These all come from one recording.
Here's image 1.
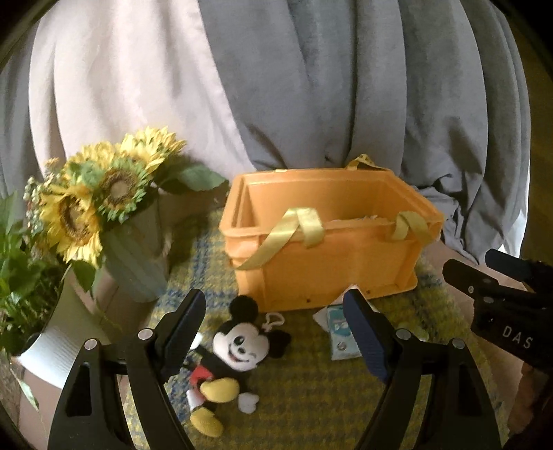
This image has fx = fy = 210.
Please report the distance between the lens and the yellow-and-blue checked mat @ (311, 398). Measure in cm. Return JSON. {"value_cm": 18.5}
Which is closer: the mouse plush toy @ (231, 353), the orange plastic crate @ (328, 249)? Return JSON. {"value": "mouse plush toy"}
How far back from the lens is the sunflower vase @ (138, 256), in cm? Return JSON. {"value_cm": 25.6}
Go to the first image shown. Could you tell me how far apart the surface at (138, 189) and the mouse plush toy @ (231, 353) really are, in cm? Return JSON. {"value_cm": 19.4}
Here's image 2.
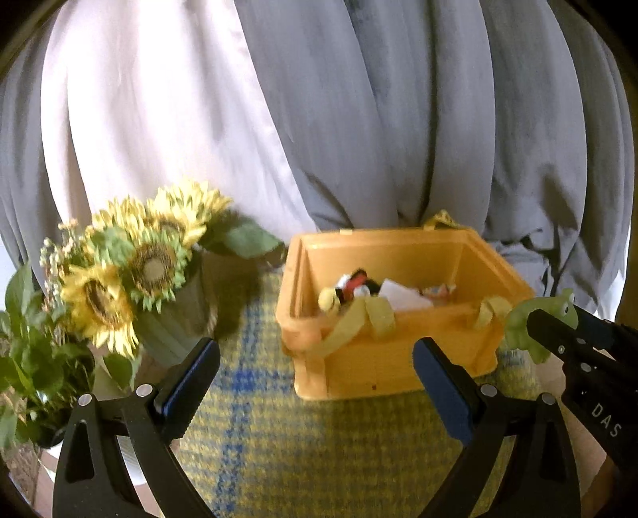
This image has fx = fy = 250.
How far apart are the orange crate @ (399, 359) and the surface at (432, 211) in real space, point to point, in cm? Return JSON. {"value_cm": 23.0}
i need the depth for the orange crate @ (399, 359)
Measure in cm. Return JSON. {"value_cm": 25.3}
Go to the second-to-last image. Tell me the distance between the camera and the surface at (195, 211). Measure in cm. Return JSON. {"value_cm": 43.0}
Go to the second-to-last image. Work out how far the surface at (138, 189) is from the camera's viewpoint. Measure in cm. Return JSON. {"value_cm": 17.7}
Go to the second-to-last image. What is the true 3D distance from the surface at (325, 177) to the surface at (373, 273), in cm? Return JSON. {"value_cm": 18.7}
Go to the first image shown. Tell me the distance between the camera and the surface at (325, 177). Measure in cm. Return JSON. {"value_cm": 36.3}
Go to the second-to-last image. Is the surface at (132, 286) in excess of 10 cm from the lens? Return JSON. {"value": true}
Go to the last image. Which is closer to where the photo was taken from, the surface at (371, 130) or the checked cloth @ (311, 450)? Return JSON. {"value": "checked cloth @ (311, 450)"}
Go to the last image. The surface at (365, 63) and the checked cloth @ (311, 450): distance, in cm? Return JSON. {"value_cm": 46.0}
